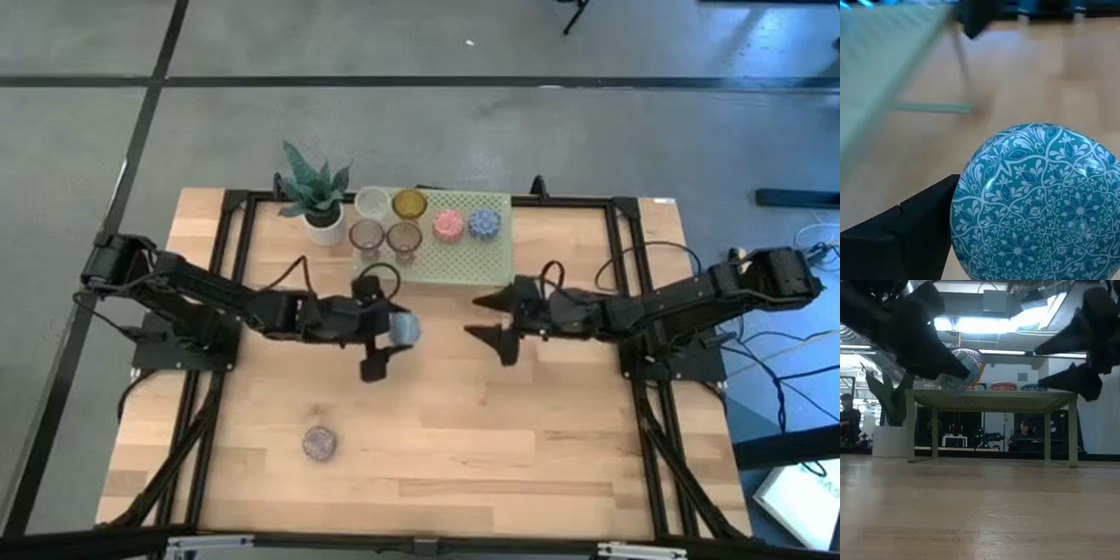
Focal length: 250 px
Input: my fingertips and the blue patterned candle holder seen at (1044, 200): how far apart?
Output: 3.2 cm.
